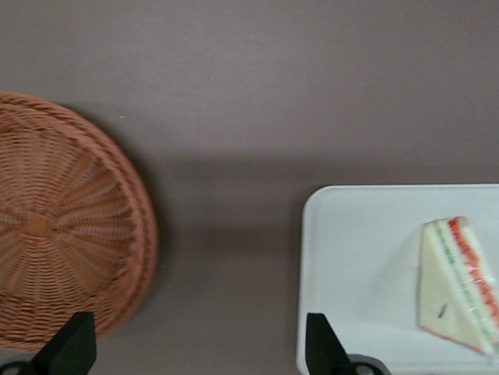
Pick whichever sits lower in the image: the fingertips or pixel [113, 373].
Pixel [113, 373].
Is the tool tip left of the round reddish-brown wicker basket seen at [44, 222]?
No.
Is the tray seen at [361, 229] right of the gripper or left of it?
right
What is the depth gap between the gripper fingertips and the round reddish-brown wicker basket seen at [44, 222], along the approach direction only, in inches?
10.2
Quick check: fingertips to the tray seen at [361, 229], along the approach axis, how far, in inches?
10.4
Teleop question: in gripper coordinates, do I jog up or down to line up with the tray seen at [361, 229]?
down
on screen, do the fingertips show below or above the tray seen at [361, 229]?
Below.
